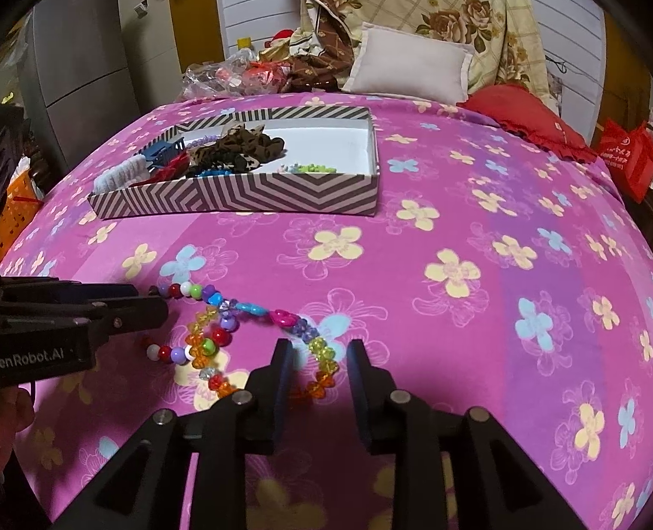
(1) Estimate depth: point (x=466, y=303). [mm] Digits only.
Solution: 147
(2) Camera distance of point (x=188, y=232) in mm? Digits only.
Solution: 203
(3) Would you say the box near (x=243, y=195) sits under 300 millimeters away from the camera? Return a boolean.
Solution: true
